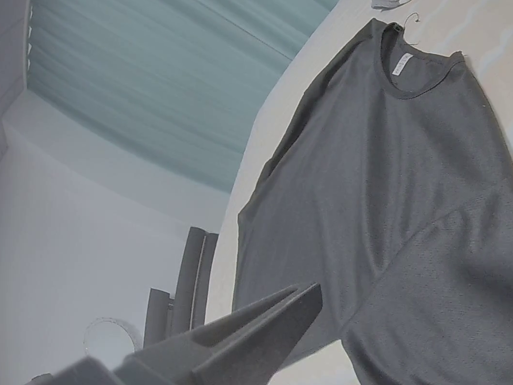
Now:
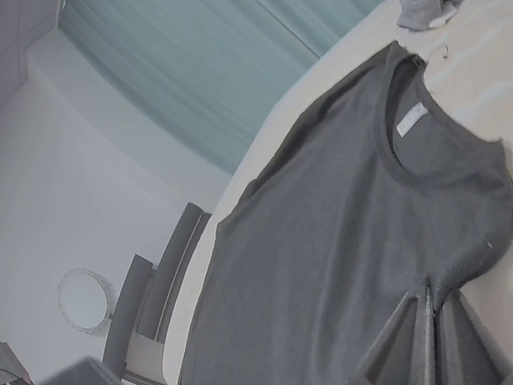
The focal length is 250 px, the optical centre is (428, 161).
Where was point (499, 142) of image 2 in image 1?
[458, 52]
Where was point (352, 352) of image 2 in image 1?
[395, 198]
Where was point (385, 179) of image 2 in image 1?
[393, 101]
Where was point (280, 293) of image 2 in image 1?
[326, 208]
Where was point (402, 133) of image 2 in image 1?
[397, 73]
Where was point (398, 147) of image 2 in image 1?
[397, 82]
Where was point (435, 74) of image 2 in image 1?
[412, 33]
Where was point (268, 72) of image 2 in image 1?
[246, 83]
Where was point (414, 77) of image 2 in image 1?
[397, 39]
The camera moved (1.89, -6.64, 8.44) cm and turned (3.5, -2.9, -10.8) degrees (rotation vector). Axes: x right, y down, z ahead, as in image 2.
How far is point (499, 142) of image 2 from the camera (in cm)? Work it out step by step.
Match in image 1: (458, 52)
Lens distortion: too large to triangulate
Depth by eye ~ 14.0 cm
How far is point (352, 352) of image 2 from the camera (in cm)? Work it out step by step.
Match in image 1: (395, 198)
Lens distortion: too large to triangulate
Depth by eye ~ 11.2 cm
